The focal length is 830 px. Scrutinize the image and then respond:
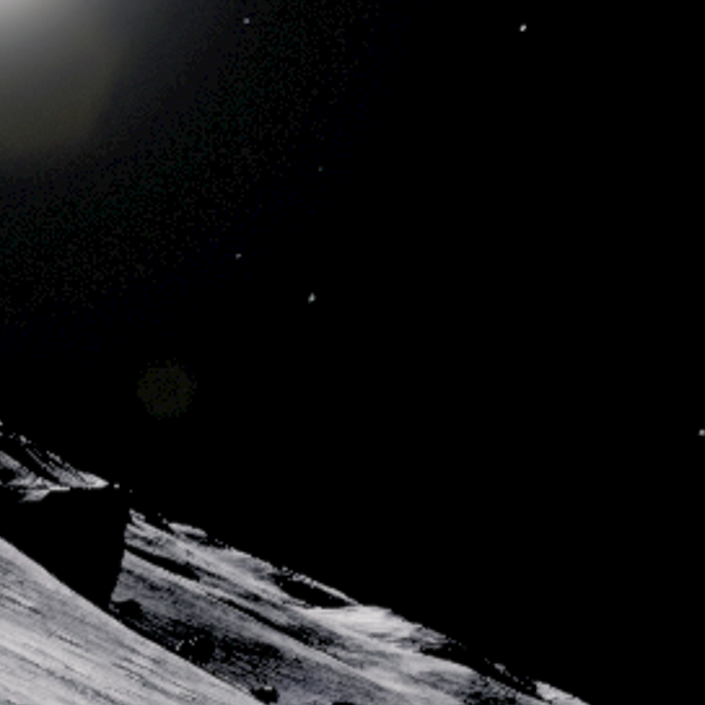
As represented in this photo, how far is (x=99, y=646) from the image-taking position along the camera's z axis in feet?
75.0

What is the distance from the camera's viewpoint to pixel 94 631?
24987 millimetres

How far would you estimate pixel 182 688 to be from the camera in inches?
913

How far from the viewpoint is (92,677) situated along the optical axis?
61.4 feet

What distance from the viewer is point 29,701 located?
14.2 metres
